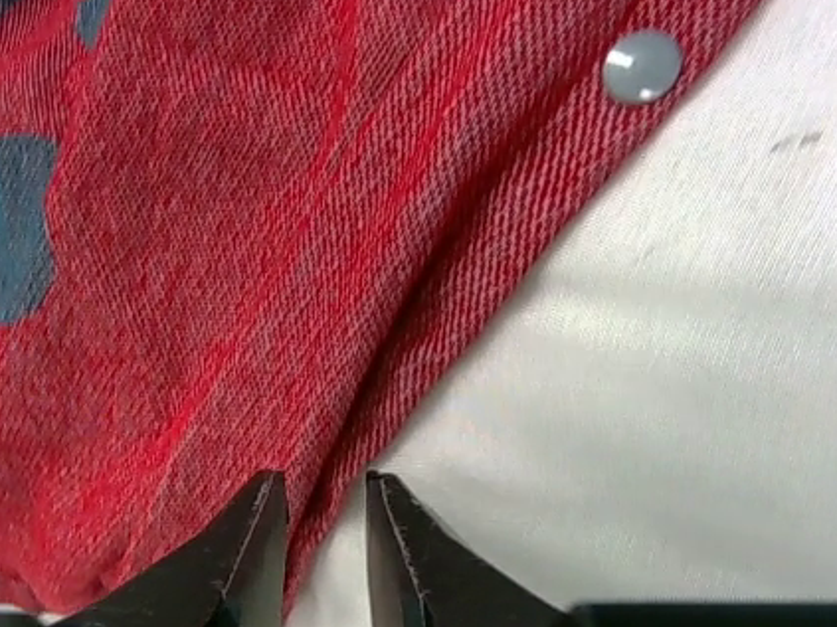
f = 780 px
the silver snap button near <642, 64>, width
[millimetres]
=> 11
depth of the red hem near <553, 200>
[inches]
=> 5.0
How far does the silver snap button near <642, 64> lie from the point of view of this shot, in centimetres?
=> 11.7
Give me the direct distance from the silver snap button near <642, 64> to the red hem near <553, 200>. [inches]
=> 0.9
